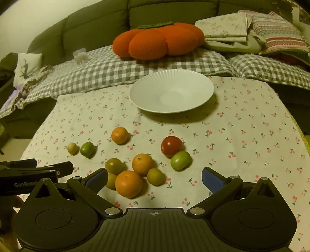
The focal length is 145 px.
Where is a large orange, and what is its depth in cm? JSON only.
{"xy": [128, 184], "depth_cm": 20.2}
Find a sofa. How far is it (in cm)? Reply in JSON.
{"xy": [93, 29], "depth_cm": 76.6}
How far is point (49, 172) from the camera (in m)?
0.121
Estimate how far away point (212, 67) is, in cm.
41.1
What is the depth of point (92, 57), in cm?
66.0
